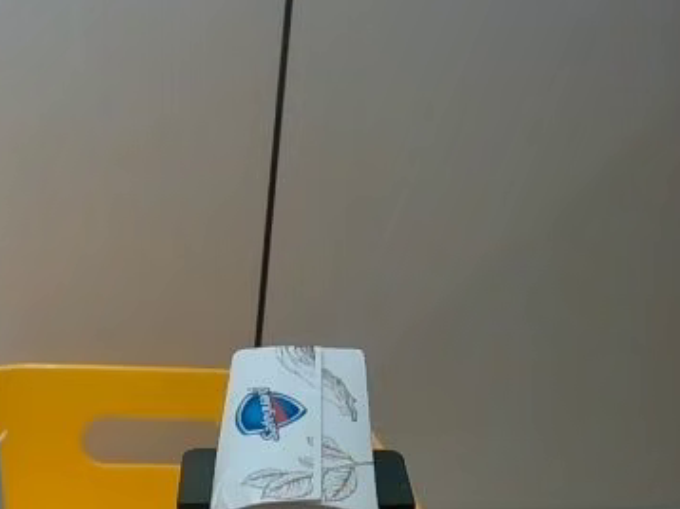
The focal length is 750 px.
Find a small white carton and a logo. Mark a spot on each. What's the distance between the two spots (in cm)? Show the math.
Small white carton: at (293, 490), depth ≈ 15.2 cm
Logo: at (264, 411), depth ≈ 16.7 cm
Difference in the image plane ≈ 1.5 cm
Depth difference = 16.7 - 15.2 = 1.5 cm
Straight-line distance = √(difference in the image plane² + depth difference²) = √(1.5² + 1.5²) = 2.1 cm
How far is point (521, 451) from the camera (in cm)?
49.8
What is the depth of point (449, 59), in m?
0.40
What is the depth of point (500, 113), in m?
0.42
